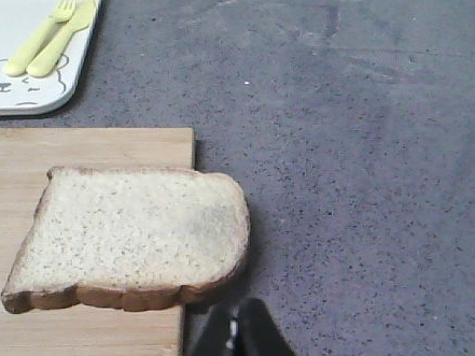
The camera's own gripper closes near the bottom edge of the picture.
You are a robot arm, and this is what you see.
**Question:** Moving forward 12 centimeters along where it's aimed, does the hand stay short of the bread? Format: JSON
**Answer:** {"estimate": true}

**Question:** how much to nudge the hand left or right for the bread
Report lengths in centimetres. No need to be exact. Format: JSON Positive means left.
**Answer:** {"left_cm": 6}

